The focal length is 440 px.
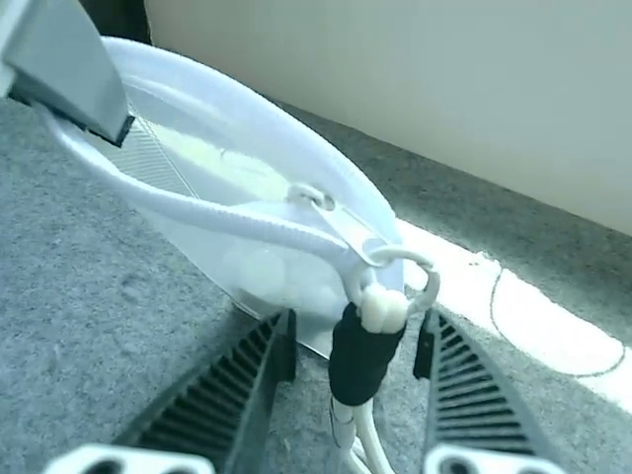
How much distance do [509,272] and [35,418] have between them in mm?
348

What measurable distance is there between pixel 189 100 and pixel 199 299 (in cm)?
21.9

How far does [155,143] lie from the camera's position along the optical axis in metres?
0.176

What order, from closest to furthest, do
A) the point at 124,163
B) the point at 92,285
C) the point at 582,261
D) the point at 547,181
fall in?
the point at 124,163
the point at 92,285
the point at 582,261
the point at 547,181

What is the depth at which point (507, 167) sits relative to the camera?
1.490 feet

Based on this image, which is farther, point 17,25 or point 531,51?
point 531,51

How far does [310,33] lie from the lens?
1.691 ft

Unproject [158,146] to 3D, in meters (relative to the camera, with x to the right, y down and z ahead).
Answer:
(-0.067, -0.036, 0.176)

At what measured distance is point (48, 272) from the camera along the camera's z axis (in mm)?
346

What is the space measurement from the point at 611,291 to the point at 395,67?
11.63 inches

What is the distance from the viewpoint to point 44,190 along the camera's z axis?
425 mm

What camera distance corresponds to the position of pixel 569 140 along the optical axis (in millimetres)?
406

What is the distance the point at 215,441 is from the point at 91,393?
0.769ft

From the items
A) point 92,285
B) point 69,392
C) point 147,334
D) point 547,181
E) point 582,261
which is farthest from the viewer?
point 547,181

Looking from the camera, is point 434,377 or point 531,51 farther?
point 531,51

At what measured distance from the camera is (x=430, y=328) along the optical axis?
0.390 ft

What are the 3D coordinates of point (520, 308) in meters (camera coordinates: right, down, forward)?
(0.148, 0.054, 0.341)

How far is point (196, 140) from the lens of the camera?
15.8 centimetres

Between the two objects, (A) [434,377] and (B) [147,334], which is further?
(B) [147,334]

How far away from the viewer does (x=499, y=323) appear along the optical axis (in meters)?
0.329

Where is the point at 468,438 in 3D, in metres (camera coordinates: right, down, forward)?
(0.025, 0.036, 0.080)

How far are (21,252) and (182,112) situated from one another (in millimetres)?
300

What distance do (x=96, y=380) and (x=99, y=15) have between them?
0.570 metres
